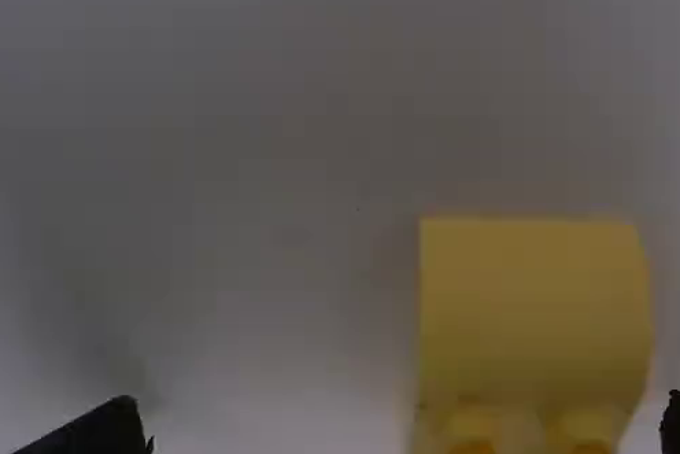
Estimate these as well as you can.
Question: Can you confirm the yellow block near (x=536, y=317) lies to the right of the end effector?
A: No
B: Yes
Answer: B: Yes

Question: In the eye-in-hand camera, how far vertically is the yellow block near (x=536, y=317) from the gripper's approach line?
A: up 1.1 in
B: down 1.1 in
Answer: A: up 1.1 in

